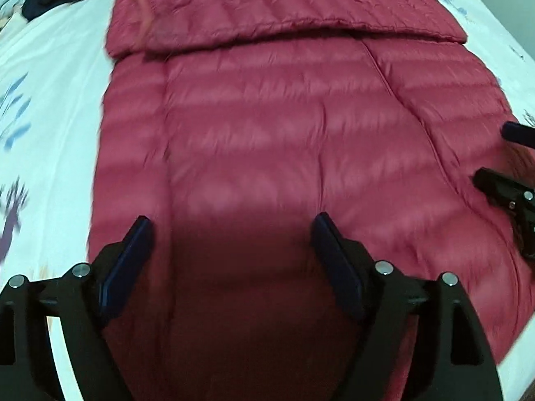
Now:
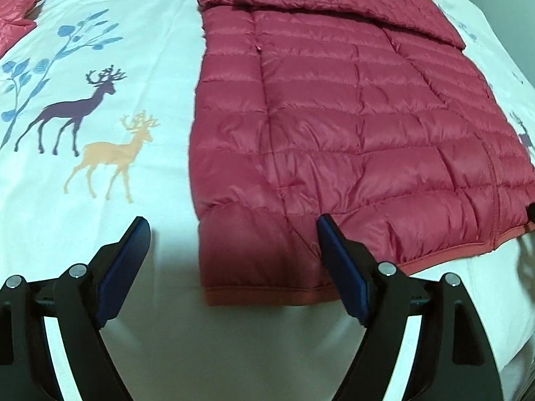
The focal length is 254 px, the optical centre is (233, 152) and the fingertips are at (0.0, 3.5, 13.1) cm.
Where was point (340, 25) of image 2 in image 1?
[298, 55]
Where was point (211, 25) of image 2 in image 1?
[111, 102]
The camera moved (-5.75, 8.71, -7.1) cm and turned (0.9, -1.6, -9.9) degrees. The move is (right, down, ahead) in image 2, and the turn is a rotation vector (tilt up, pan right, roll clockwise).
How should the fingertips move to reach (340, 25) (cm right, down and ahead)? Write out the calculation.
Match in image 1: (298, 55)
Lens distortion: too large to triangulate
Estimated depth ≈ 24.8 cm
Right of the camera ≈ 12.4 cm
Down from the camera ≈ -14.7 cm
From the fingertips = (right, down, depth) - fingertips = (12.4, -14.7, 24.8) - (0.0, 3.5, 13.1) = (12.4, -18.2, 11.7) cm
If I closed now, would that point be between the fingertips? no
